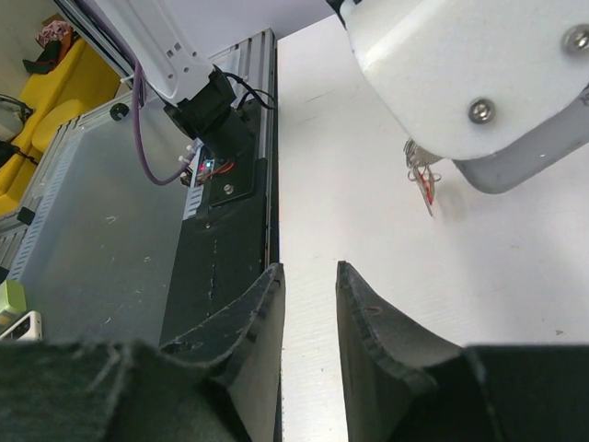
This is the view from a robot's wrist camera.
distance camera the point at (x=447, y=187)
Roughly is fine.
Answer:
40 centimetres
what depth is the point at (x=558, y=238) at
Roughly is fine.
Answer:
32 centimetres
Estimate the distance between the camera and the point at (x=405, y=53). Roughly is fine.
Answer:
8 centimetres
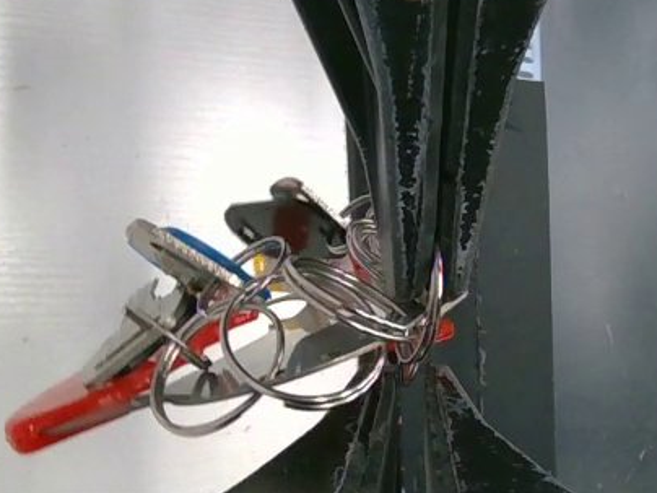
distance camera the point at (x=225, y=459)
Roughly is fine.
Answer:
38 centimetres
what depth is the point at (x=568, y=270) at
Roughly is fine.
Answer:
50 centimetres
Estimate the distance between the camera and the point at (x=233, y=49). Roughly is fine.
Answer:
40 centimetres
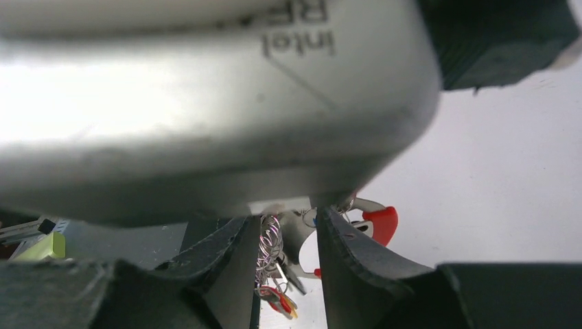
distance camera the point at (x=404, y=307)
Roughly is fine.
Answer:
4 centimetres
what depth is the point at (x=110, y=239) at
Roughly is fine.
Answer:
57 centimetres
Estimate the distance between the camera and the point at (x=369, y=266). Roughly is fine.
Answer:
7 centimetres
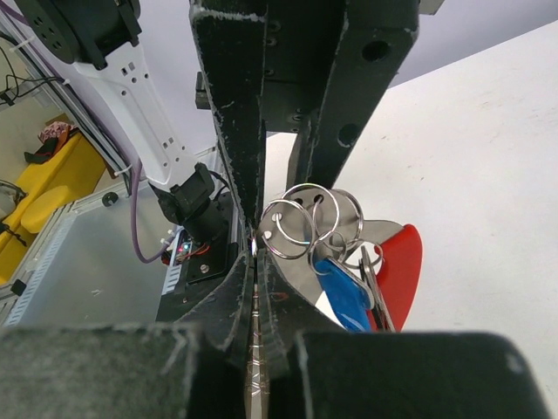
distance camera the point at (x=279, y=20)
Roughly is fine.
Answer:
11 centimetres
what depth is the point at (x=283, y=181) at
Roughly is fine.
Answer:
67 centimetres
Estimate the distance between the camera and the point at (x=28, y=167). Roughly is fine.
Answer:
287 centimetres
